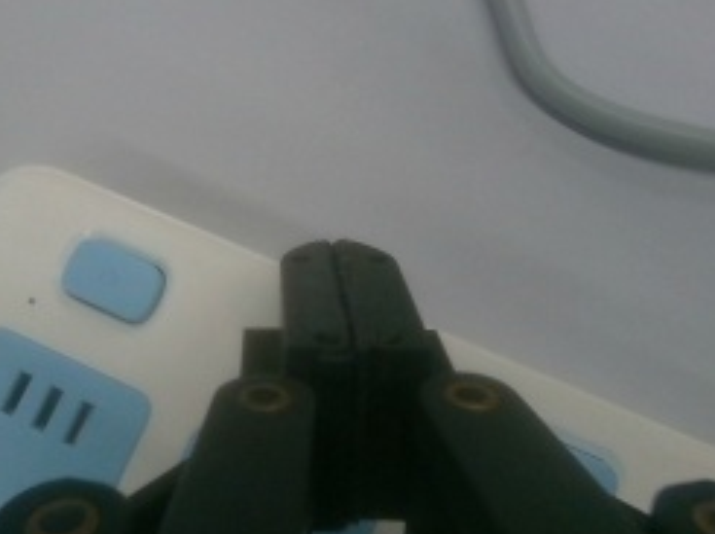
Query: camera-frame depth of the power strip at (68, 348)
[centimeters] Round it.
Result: approx. 11 centimeters
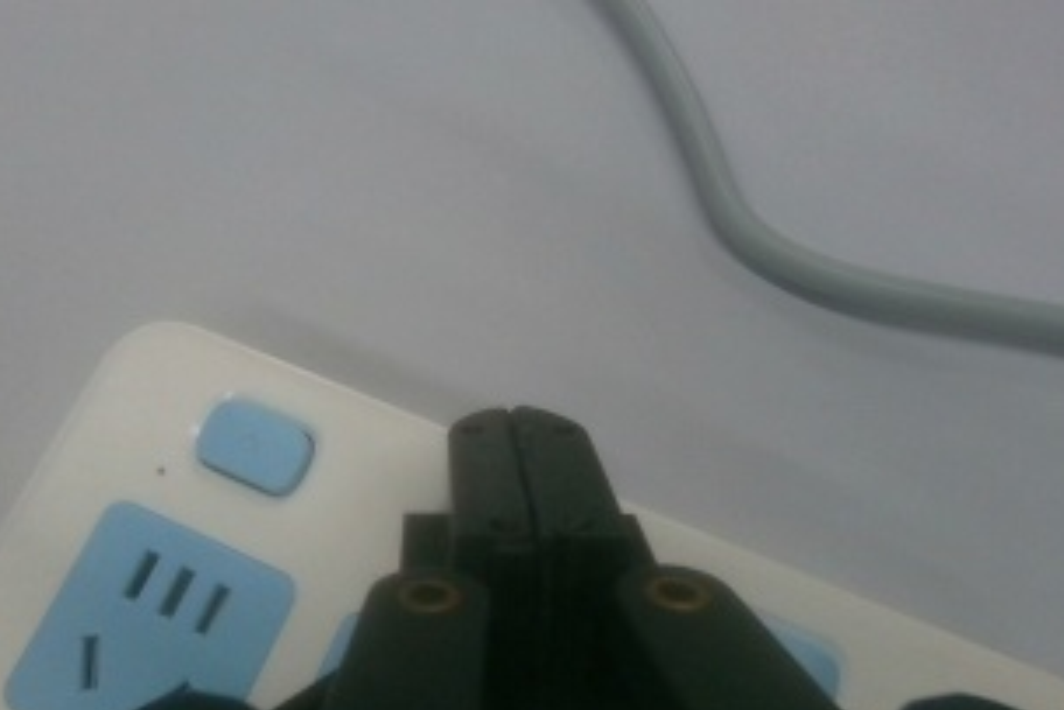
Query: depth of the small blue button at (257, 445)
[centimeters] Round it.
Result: approx. 12 centimeters
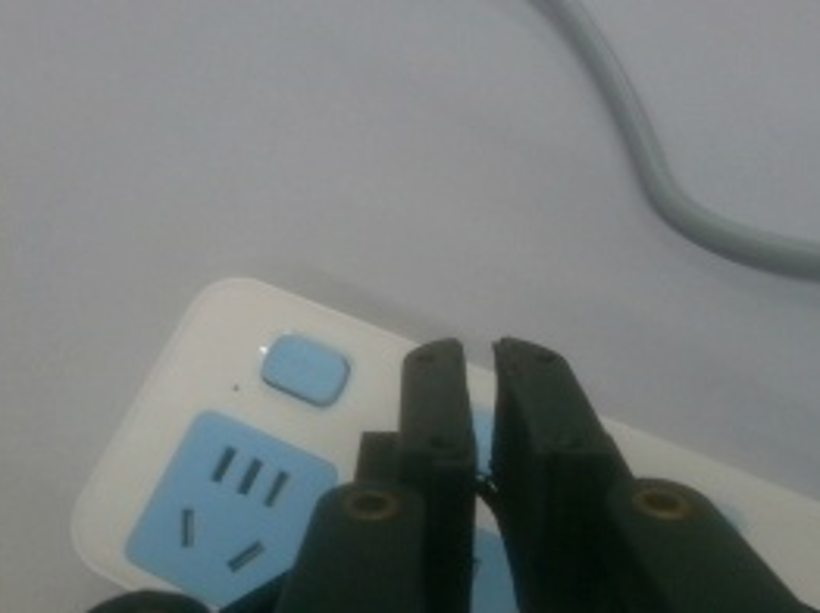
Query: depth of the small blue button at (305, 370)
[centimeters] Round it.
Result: approx. 15 centimeters
